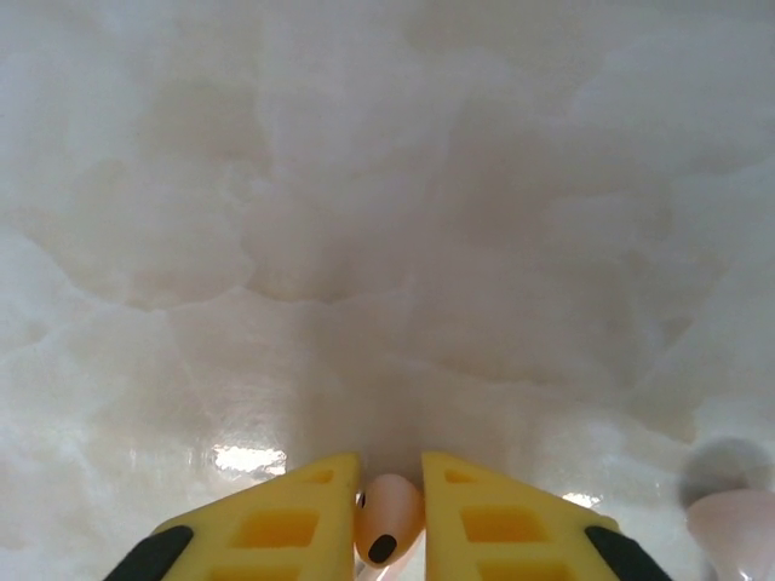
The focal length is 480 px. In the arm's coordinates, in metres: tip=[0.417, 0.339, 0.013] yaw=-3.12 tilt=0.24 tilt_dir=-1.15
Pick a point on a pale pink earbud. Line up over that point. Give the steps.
Pale pink earbud: pixel (391, 508)
Going straight down, the gripper lands at: (391, 475)
Offset right in the image: about 0.001 m
Offset up in the image: about -0.003 m
Image right, in the arm's axes = (cos(yaw), sin(yaw)) = (cos(-3.12), sin(-3.12)) = (-1.000, -0.022)
Image up, in the arm's axes = (-sin(yaw), cos(yaw)) = (0.022, -1.000)
Move = offset right * image right + offset up * image up = 0.001 * (-1.000, -0.022) + (-0.003) * (0.022, -1.000) = (-0.001, 0.003) m
Target = tip + move = (0.417, 0.339) + (-0.001, 0.003) = (0.416, 0.342) m
Distance to move = sqrt((-0.001)^2 + 0.003^2) = 0.003 m
Lined up already (within 0.02 m)? 0.003 < 0.02, so yes
